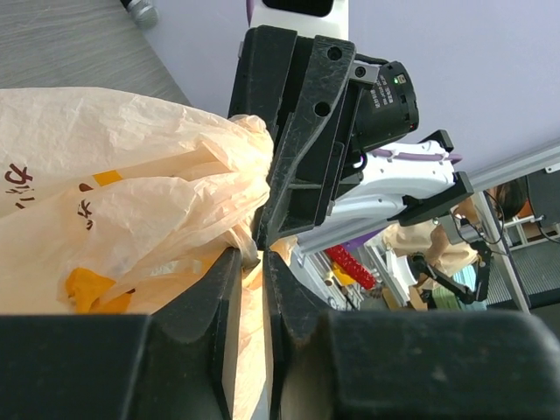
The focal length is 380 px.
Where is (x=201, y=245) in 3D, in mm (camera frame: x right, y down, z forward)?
(-29, 13, 138)

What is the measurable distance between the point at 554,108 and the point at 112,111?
29.15 inches

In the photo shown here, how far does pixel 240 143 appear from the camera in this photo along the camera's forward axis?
0.501ft

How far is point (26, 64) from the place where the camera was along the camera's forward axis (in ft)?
1.352

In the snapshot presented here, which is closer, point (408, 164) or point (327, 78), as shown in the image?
point (327, 78)

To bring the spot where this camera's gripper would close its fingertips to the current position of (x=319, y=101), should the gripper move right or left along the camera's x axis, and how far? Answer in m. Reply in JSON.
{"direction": "right", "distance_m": 0.032}

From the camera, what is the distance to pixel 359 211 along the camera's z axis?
0.510 meters

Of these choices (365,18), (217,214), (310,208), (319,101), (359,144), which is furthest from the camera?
(365,18)

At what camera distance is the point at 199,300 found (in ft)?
0.298

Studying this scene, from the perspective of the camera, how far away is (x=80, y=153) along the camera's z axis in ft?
0.450

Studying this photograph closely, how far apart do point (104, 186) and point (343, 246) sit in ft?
3.049

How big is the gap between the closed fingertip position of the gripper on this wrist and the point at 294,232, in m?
0.054

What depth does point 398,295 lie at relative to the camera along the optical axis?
1.406m

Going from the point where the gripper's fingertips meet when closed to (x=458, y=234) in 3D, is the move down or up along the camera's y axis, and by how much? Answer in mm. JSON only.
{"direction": "down", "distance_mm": 40}

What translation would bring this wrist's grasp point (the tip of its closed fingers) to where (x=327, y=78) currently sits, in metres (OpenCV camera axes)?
(0.036, -0.084, 0.040)

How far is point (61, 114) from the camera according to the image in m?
0.141

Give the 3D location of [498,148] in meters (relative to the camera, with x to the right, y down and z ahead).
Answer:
(0.390, -0.111, 0.699)

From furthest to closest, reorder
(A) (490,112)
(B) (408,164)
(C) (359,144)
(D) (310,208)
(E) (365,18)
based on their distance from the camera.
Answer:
1. (A) (490,112)
2. (E) (365,18)
3. (B) (408,164)
4. (C) (359,144)
5. (D) (310,208)

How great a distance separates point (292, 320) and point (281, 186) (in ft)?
0.310

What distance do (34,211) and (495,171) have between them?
756 mm

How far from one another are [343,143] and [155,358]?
19.6cm

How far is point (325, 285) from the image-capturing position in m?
0.912

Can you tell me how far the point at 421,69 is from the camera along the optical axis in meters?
0.648

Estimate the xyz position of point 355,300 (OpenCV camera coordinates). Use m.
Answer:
(0.207, 0.250, 1.057)

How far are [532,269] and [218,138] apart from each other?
5199mm

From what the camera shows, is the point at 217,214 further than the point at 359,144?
No

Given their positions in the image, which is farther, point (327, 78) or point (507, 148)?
point (507, 148)
